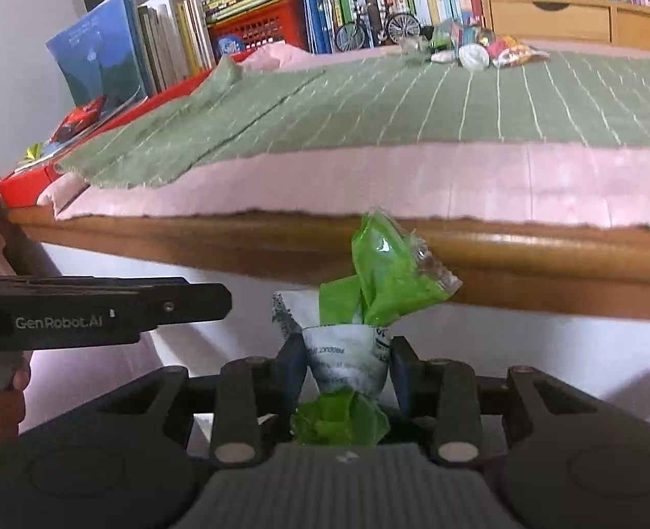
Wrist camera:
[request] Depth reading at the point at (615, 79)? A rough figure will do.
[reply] Its depth is about 29cm.
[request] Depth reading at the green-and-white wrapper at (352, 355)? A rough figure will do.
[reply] Its depth is about 12cm.
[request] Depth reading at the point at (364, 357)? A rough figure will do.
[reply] Its depth is about 12cm.
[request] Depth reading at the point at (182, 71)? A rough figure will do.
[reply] Its depth is about 67cm.
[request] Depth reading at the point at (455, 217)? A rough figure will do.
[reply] Its depth is about 18cm.
